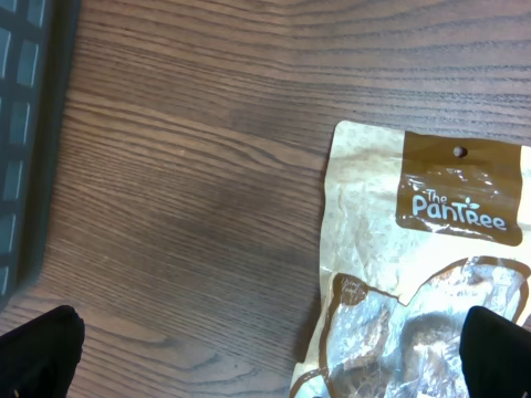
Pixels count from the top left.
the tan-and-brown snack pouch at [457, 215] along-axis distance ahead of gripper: 0.113 metres.
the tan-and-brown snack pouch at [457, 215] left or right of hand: Right.
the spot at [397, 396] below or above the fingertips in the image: Below.
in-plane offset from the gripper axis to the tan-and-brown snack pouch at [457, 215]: Right: 0.112 metres, then down: 0.027 metres.
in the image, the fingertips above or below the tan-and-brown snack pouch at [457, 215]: Below.
